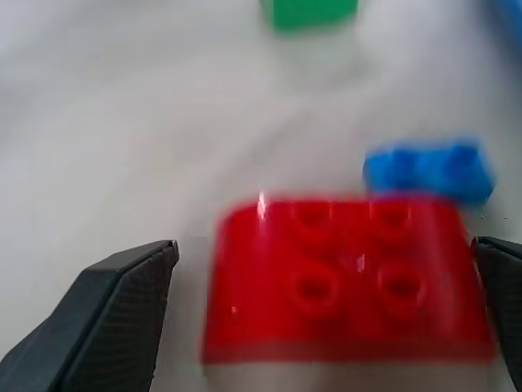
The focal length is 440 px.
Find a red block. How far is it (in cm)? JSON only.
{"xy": [344, 280], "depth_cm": 8.4}
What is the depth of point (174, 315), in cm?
10.0
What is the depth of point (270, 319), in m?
0.082
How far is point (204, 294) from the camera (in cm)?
10.3
